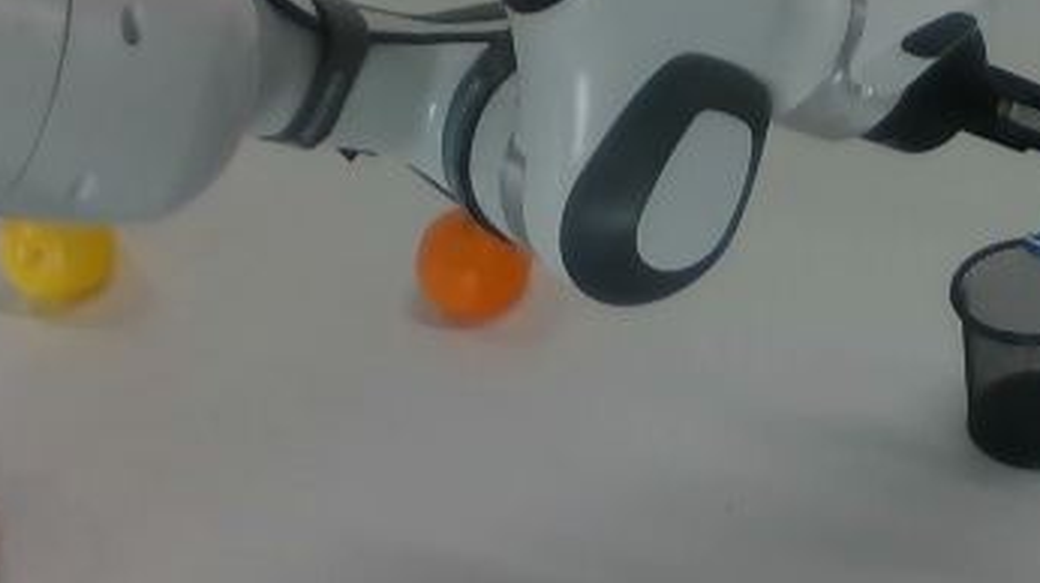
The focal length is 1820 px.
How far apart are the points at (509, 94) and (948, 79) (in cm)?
20.0
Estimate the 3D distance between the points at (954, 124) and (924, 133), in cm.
1.5
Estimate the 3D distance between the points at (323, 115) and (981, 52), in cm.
29.8
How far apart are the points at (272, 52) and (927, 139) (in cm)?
29.9
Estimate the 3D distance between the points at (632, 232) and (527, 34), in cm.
8.8
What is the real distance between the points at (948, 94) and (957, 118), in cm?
1.6
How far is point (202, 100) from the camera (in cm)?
60.0
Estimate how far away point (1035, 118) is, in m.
0.85
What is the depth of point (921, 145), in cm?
84.4
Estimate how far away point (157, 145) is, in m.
0.59
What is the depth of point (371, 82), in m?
0.77
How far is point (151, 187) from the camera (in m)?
0.60
